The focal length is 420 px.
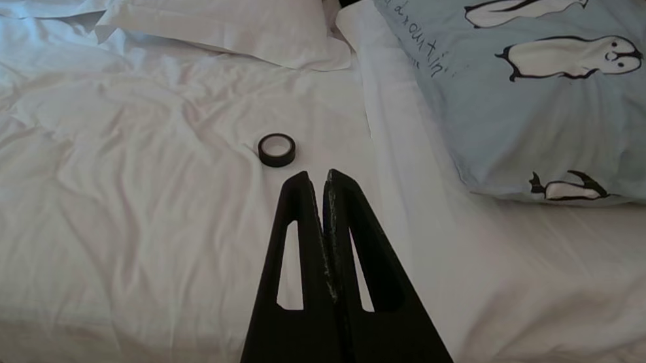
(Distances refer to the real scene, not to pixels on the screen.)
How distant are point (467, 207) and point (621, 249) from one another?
0.14 metres

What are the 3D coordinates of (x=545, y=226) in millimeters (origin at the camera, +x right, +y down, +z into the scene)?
(219, 46, 430)

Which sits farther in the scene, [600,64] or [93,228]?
[93,228]

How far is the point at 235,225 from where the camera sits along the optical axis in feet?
1.67

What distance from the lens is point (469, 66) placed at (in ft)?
1.53

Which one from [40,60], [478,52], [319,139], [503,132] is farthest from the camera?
[40,60]

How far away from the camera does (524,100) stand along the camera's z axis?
1.338 feet

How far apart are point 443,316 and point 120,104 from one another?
58.8 cm

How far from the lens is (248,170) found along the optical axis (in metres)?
0.59

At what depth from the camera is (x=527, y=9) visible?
497 millimetres

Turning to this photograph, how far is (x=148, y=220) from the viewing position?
500mm

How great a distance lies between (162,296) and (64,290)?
107 mm

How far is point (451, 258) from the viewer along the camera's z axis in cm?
42.1

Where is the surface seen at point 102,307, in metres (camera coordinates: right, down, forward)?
(-0.238, 0.136, 0.426)

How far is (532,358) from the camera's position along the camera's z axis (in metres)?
0.38

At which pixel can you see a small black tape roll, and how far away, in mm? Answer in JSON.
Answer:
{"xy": [277, 150], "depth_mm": 622}

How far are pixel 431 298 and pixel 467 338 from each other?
50 millimetres

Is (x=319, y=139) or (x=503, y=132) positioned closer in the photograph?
(x=503, y=132)
